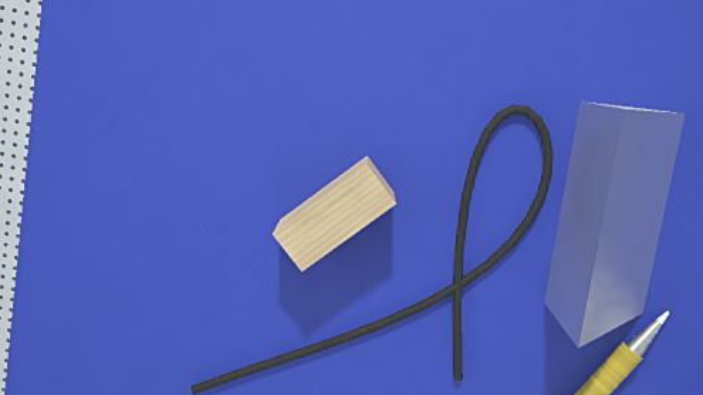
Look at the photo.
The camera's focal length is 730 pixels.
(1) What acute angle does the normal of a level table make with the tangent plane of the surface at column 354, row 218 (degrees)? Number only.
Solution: 90
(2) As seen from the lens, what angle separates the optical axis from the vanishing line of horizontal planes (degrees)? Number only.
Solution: 80
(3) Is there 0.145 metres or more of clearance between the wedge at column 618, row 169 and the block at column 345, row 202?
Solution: No
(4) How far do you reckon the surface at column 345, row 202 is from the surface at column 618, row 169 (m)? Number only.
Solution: 0.133
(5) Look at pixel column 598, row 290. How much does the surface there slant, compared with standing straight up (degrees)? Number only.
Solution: 40
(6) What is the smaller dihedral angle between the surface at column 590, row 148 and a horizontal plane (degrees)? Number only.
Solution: 90
